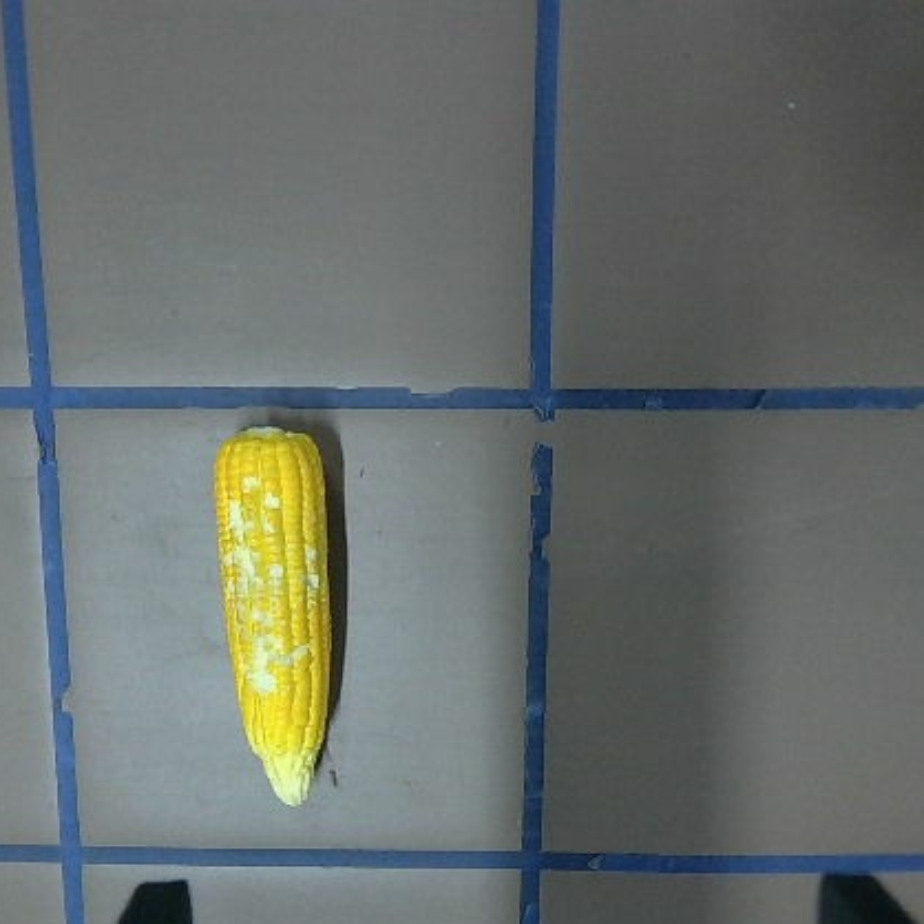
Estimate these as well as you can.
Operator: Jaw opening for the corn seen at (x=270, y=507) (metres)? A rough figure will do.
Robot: 0.05 m
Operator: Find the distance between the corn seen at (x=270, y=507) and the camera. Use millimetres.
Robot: 456 mm
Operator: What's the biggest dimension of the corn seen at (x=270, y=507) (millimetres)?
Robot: 189 mm
